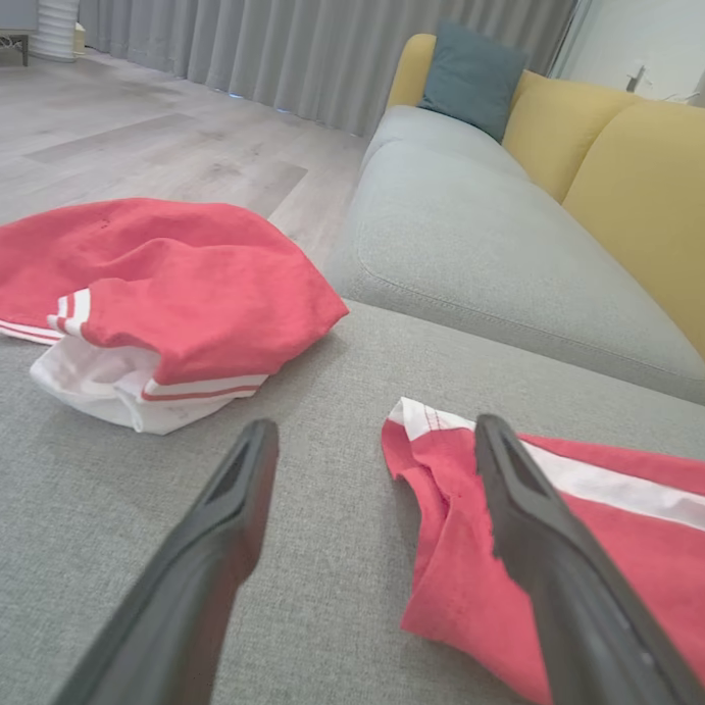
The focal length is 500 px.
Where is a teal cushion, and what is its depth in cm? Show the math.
Location: (475, 69)
Edge pixels: (431, 63), (512, 97)
Apparent size = √((512 − 431)² + (97 − 63)²) = 88 px
True size ≈ 43.6 cm
Depth = focal length × true size / apparent size = 500 × 43.6 / 88 = 247.7 cm
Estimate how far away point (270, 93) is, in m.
3.349
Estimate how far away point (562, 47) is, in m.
3.076
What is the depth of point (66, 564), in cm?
18.7
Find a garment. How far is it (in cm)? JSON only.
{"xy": [171, 294], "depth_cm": 25.0}
